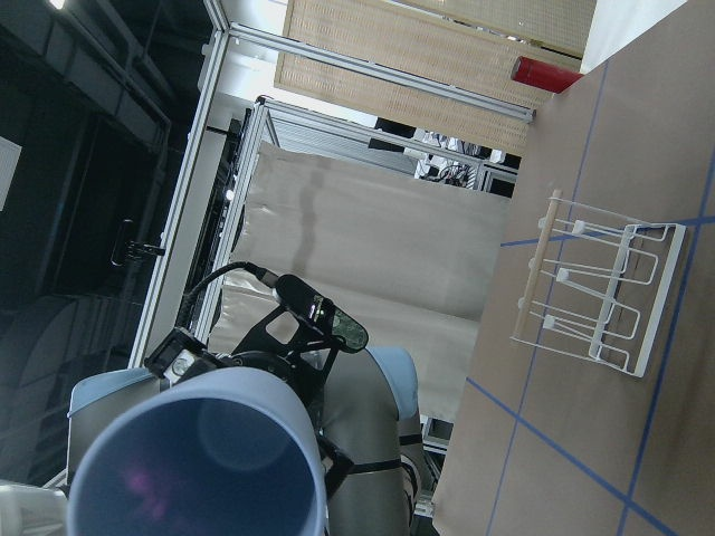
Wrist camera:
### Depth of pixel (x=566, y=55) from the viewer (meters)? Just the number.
1.90

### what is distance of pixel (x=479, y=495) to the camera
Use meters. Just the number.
1.20

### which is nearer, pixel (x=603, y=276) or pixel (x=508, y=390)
pixel (x=603, y=276)

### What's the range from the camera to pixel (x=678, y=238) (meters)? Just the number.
0.74

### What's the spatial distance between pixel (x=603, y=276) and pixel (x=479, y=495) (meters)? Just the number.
0.64

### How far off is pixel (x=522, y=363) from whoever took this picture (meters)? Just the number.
1.16

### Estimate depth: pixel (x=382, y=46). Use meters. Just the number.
1.88

